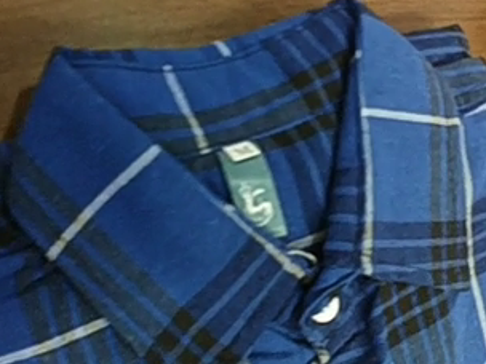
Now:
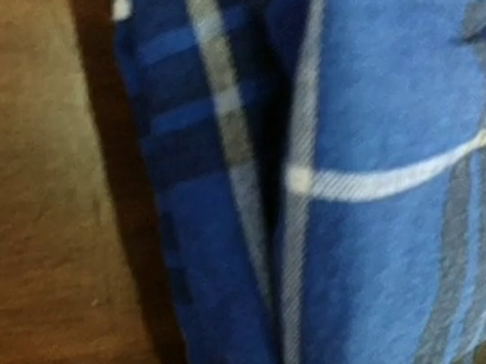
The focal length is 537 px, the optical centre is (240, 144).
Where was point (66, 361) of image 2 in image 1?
out of view
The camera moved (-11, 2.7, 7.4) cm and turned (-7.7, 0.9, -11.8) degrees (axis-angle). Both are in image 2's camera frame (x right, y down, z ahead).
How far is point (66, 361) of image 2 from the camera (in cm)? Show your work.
In image 1: out of view, so can't triangulate
Depth by eye ≈ 9.1 cm
